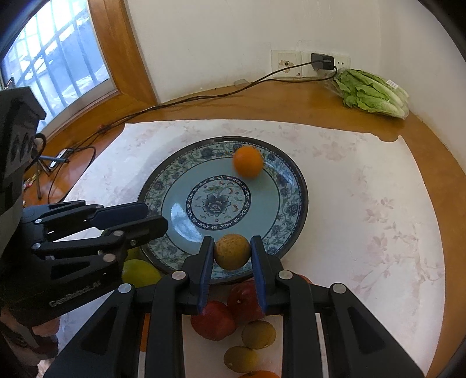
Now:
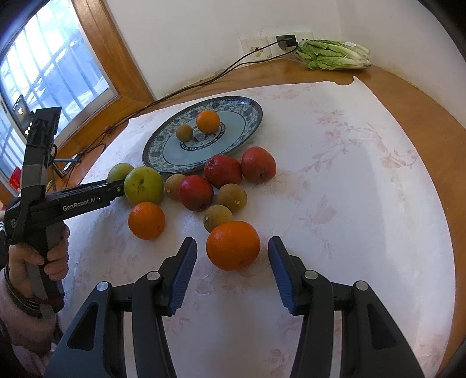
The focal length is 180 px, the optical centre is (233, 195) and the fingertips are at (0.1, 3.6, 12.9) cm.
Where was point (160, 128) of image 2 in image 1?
[160, 168]
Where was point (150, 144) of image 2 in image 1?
[146, 194]
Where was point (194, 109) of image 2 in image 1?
[207, 146]
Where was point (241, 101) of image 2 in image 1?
[274, 153]
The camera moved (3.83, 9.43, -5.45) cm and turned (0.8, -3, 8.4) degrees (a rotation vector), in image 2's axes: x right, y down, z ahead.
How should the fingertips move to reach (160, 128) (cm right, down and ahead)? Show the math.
Same point in image 1: (160, 168)
Lens distortion: too large to triangulate
Depth by eye ≈ 26.9 cm
Right of the camera ≈ -12.2 cm
Down from the camera ≈ -11.2 cm
From the fingertips = (right, down, depth) - fingertips = (-12.2, -11.2, 26.9) - (0.1, 3.6, 12.9) = (-12.3, -14.8, 14.0) cm
Is that point where the fingertips would close? no
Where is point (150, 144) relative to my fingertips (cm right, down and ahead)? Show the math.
Same point in image 1: (146, 194)
Lens distortion: too large to triangulate
Depth by eye ≈ 24.9 cm
Right of the camera ≈ -12.7 cm
Down from the camera ≈ -7.9 cm
From the fingertips = (right, down, depth) - fingertips = (-12.7, -7.9, 24.9) - (0.1, 3.6, 12.9) = (-12.8, -11.5, 12.0) cm
Is that point where the fingertips would close? no
